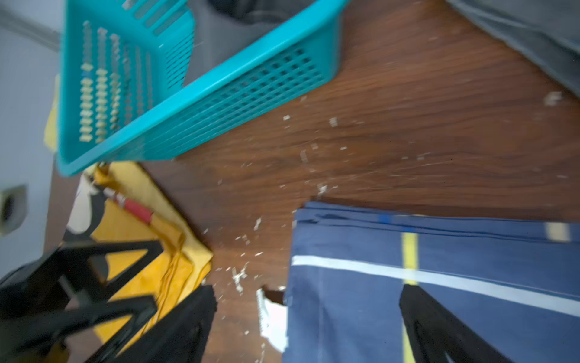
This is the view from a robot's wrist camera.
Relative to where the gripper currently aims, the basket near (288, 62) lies 0.005 m to the left and 0.095 m up.
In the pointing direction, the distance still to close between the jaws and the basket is 0.115 m.
